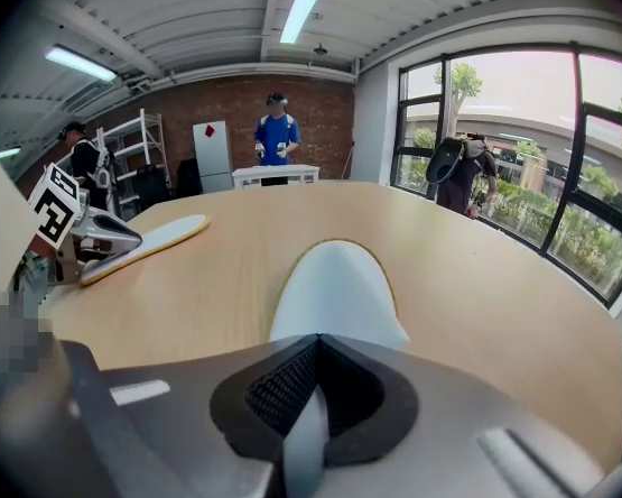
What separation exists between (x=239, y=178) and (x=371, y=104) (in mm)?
2767

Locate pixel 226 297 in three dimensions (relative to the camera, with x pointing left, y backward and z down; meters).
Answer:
(0.070, -0.128, 0.040)

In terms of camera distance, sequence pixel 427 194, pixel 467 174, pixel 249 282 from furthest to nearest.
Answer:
pixel 427 194 → pixel 467 174 → pixel 249 282

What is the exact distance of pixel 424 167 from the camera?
2081 mm

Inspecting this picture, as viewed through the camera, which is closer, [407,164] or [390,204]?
[390,204]

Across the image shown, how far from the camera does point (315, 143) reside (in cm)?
303.7

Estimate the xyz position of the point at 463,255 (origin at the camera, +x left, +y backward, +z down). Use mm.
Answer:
(-211, -181, 8)

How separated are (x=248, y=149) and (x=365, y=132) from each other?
7.305 ft

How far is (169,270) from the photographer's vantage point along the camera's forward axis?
15.9 cm

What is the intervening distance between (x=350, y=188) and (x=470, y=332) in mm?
563

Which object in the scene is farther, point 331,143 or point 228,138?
point 331,143

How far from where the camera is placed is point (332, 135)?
3.019 metres

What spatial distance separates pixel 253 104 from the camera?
7.912 ft

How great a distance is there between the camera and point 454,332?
8.9 cm

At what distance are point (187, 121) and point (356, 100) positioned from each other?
3228mm

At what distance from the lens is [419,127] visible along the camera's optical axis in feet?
6.315

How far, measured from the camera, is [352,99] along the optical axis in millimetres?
2694

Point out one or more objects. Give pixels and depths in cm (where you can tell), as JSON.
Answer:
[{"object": "red diamond", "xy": [210, 131], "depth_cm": 203.4}, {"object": "red brick wall", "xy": [177, 101]}]
